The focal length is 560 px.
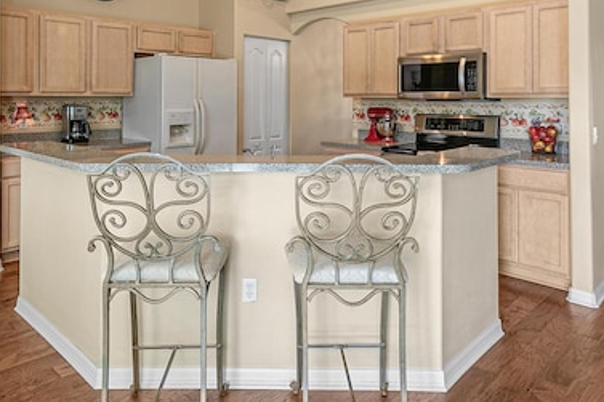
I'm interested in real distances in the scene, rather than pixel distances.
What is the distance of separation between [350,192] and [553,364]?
4.49 feet

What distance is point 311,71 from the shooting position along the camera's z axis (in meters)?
6.12

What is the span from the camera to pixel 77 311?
8.88 ft

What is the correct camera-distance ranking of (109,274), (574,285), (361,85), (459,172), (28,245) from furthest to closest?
(361,85)
(574,285)
(28,245)
(459,172)
(109,274)

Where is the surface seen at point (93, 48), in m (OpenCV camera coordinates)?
(-1.84, -1.34, 4.73)

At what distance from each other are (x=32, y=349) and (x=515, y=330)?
261 cm

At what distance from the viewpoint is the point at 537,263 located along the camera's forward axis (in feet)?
13.4

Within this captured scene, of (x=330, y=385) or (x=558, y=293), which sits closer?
(x=330, y=385)

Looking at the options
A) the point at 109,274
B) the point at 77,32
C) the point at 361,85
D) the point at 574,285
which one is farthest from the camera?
the point at 361,85

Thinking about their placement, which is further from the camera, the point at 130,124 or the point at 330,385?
the point at 130,124

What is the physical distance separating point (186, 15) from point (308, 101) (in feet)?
5.27

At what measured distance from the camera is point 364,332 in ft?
8.49

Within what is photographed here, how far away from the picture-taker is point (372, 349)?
262cm

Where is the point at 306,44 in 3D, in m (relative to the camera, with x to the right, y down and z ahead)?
(0.05, -1.74, 6.04)

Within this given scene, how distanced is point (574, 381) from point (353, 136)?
380 cm

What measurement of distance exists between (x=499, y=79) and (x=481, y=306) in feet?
7.55

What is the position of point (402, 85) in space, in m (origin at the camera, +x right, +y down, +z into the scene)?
(0.92, -1.07, 5.08)

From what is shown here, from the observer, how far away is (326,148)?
5.78 m

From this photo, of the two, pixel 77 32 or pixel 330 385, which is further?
pixel 77 32

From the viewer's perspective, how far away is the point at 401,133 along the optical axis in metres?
5.69

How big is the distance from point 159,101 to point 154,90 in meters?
0.14

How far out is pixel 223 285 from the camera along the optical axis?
8.14 ft

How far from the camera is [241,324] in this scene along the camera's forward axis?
257cm
